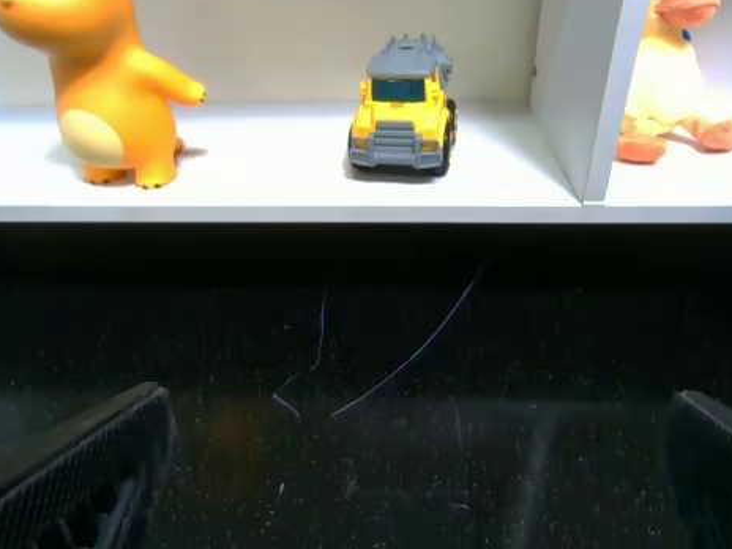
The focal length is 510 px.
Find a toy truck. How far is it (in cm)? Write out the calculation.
Position in the image: (403, 131)
Edges: (401, 165), (409, 38)
Size in the image = sqrt((409 - 401)^2 + (165 - 38)^2) = 127 px
Physical size: about 8.0 cm
Distance = focal length * physical size / size in the image = 510 * 8.0 / 127 = 32.1 cm
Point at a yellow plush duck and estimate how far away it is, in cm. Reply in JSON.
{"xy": [666, 90], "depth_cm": 34.1}
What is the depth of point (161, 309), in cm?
37.9
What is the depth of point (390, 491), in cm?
25.2
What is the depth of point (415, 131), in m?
0.304
